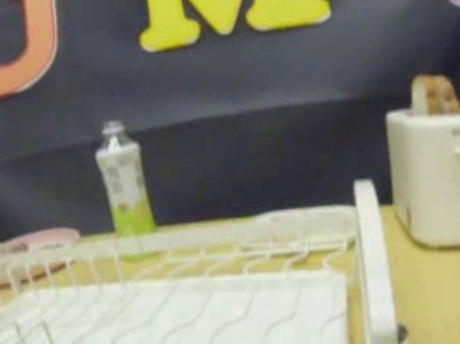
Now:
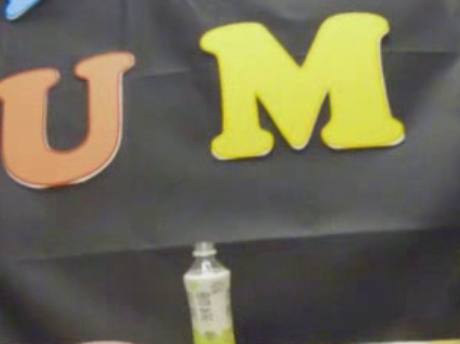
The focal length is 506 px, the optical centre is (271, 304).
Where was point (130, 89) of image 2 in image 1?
[63, 2]
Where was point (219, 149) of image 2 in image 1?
[148, 42]
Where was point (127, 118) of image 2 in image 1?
[61, 27]
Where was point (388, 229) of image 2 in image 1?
[318, 103]
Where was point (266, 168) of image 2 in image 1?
[195, 55]
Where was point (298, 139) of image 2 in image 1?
[223, 25]
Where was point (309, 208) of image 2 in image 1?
[237, 88]
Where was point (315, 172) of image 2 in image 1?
[242, 54]
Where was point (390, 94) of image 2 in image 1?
out of view
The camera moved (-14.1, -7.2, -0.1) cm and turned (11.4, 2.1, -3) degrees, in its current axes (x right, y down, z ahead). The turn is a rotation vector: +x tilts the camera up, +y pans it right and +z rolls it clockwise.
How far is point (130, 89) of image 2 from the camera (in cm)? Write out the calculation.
In image 1: (63, 2)
Lens distortion: too large to triangulate
Depth ≈ 86.0 cm
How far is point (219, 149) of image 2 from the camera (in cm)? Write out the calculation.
In image 1: (148, 42)
Lens distortion: too large to triangulate
Depth ≈ 87.8 cm
